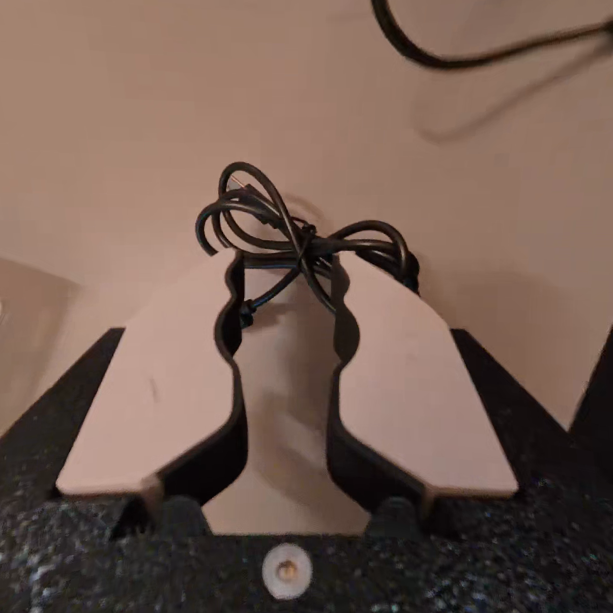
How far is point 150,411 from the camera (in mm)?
73

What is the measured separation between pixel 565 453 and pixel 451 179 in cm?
15.4

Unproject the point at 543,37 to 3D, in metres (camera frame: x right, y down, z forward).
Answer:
(0.112, -0.129, 0.194)

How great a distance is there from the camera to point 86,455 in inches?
2.60

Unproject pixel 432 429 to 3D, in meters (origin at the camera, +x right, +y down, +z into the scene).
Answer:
(0.021, 0.021, 0.073)

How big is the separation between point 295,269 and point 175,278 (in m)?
0.07

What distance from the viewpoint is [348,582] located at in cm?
5.0

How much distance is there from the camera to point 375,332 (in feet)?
0.30

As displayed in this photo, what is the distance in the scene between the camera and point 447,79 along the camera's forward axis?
196 millimetres

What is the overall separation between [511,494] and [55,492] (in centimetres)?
6.8

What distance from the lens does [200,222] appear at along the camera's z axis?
175 mm

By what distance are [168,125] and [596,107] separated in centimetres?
20.6

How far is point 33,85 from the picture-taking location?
0.20m

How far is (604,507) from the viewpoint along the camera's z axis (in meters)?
0.06

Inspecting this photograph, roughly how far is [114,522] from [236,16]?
0.23m

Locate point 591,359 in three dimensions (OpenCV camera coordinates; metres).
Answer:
(0.128, 0.023, 0.193)

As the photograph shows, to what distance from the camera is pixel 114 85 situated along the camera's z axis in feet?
0.66
